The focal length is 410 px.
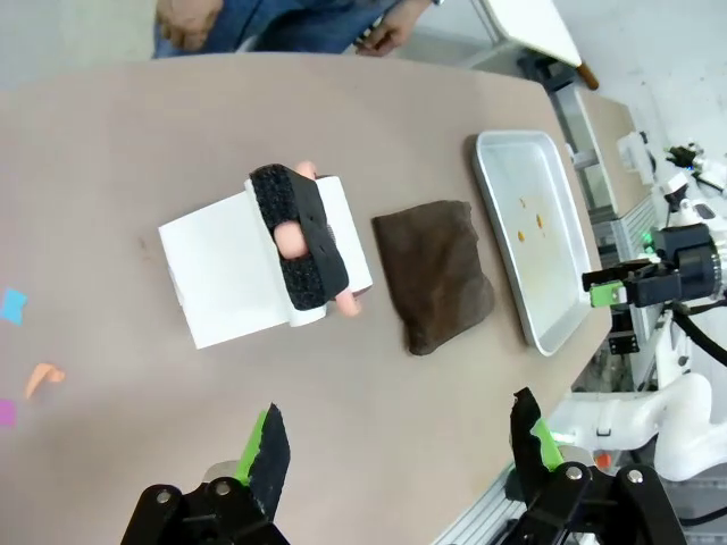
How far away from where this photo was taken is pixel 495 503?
0.735 meters

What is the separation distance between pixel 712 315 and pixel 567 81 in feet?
7.478

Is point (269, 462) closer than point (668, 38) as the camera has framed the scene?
Yes

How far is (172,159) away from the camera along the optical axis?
1.036ft

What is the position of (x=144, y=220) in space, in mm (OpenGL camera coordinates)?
(-175, 46, -297)

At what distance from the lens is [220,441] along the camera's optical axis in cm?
30.9

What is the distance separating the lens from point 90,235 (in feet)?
0.879

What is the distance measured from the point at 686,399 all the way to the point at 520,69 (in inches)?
119.78

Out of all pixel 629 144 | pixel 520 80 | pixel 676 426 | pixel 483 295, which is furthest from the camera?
pixel 629 144

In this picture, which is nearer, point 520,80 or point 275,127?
point 275,127

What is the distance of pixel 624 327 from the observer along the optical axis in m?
1.746

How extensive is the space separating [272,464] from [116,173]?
281mm

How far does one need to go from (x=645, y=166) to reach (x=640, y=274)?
2141mm

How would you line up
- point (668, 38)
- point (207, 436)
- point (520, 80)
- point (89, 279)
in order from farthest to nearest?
point (668, 38) > point (520, 80) > point (207, 436) > point (89, 279)

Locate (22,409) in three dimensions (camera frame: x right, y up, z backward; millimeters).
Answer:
(-248, -95, -215)

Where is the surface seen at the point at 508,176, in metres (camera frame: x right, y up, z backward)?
(0.237, 0.167, -0.634)

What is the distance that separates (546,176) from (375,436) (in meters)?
0.597

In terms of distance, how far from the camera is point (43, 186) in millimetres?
245

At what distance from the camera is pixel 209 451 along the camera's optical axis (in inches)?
11.89

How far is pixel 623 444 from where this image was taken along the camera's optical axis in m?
0.700

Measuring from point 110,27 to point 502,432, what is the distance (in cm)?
140.4

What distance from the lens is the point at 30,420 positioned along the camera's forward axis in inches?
8.57

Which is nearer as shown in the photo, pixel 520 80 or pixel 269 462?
pixel 269 462
